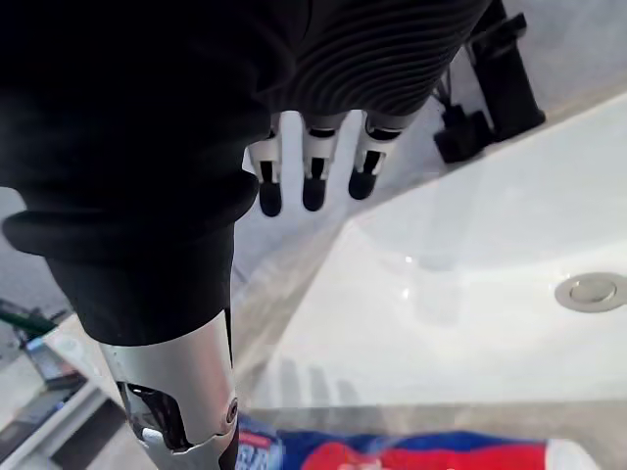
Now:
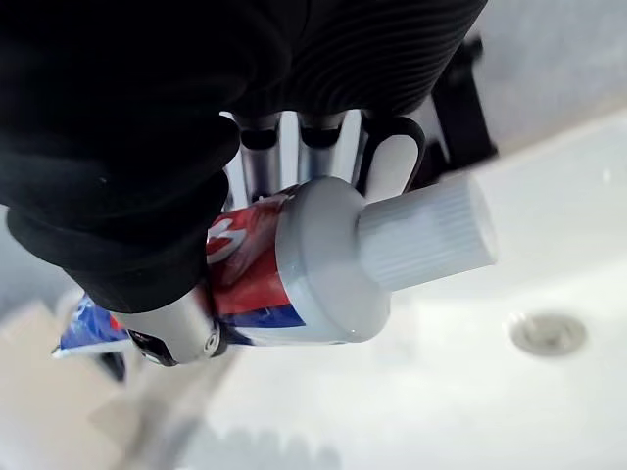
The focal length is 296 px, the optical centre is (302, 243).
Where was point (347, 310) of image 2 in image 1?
moved
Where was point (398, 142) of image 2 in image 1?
moved
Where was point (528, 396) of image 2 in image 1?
[573, 346]
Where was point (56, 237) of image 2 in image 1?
on the gripper
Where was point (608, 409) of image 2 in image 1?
out of view
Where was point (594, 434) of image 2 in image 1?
out of view
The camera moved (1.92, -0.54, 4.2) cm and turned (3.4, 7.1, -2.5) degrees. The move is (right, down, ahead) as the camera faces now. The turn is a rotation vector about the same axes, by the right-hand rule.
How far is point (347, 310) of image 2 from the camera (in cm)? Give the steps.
Match in image 1: it moved, so can't triangulate
Depth by eye ≈ 8.5 cm
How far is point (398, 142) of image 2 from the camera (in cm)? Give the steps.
Match in image 1: it moved, so can't triangulate
Depth by eye ≈ 10.0 cm
